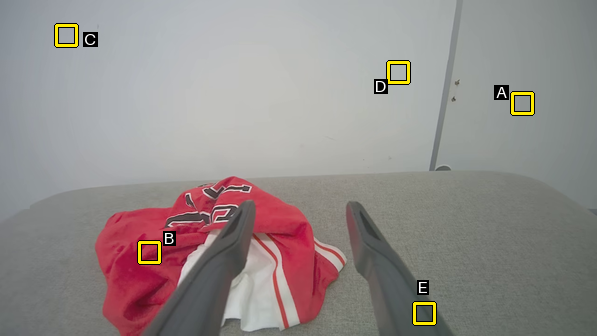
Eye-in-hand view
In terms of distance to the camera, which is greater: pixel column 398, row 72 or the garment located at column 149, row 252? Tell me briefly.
Pixel column 398, row 72 is further.
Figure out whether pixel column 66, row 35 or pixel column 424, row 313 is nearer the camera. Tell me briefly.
It looks like pixel column 424, row 313 is nearer.
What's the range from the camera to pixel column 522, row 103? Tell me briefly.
I'd estimate 527 mm.
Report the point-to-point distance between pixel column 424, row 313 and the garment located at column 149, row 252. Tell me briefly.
They're about 247 mm apart.
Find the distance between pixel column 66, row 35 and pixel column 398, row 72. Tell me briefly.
My estimate is 807 mm.
